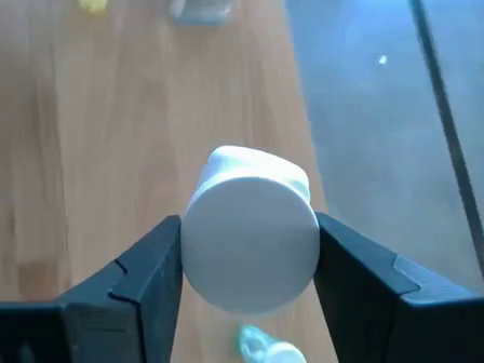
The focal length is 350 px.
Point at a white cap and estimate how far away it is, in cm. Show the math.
Location: (249, 224)
Endpoints: (185, 211), (318, 255)
Apparent size = sqrt((318 - 185)^2 + (255 - 211)^2) = 140 px
True size: about 3.7 cm
Depth = focal length * true size / apparent size = 350 * 3.7 / 140 = 9.2 cm
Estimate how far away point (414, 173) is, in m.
1.53
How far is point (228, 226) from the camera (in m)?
0.10
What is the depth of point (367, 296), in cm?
6.9
